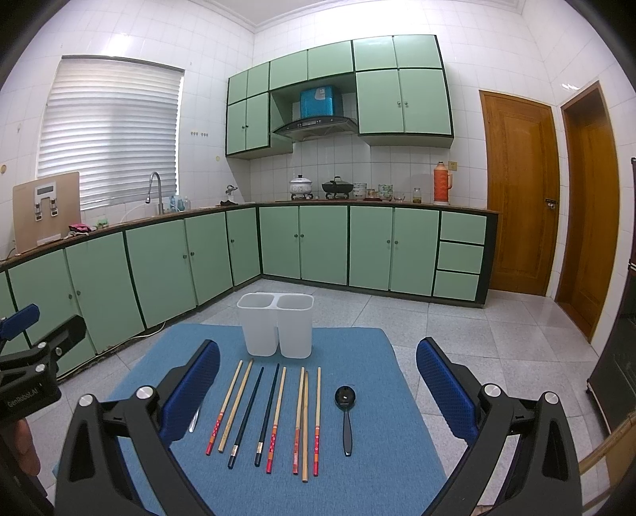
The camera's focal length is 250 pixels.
As seen in the photo, which lies farther from the camera: pixel (230, 193) or pixel (183, 226)?
Answer: I think pixel (230, 193).
Pixel (303, 378) — depth? I need it in feet.
Answer: Maybe 1.4 ft.
Let me check the distance from pixel (493, 166) to pixel (303, 378). I need it in feet.
Answer: About 8.0 ft, straight-line.
From this vantage point, how far off is pixel (349, 80)? I need it in feet.
Answer: Its depth is about 5.8 ft.
What distance separates pixel (344, 149) from pixel (349, 80)? I need it in feet.
Answer: My estimate is 2.5 ft.
Give the 3D distance separating pixel (183, 226) and pixel (230, 193). I need it in feet.
Answer: Close to 3.8 ft.
Distance of pixel (310, 70) from the lens? I need it in feet.
Answer: The camera is 5.7 ft from pixel (310, 70).
